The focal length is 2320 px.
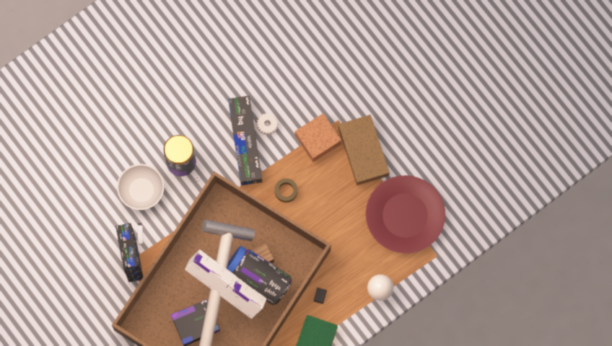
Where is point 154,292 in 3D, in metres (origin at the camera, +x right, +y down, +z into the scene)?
(-0.329, 0.259, 5.026)

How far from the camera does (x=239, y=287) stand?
491.6 cm

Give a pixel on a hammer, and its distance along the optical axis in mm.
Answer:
[223,261], 4925 mm

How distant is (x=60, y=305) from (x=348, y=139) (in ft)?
2.374

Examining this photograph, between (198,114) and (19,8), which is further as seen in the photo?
(19,8)

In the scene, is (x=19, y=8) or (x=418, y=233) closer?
(x=418, y=233)

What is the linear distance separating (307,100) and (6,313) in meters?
0.806

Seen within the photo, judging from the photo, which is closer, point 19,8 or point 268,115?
point 268,115

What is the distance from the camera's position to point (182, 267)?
5.038m

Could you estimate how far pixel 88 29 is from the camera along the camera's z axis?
203.23 inches

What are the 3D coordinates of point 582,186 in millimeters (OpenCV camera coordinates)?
(710, 34, 5967)

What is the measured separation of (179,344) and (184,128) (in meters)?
0.480

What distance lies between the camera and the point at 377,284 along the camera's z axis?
4.979 metres

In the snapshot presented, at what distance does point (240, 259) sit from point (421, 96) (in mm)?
565

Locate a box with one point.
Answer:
(191,322)

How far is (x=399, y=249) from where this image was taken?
5.038 metres

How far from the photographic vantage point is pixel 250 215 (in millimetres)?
5066

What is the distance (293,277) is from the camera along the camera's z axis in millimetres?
5035

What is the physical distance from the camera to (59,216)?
5.066 metres
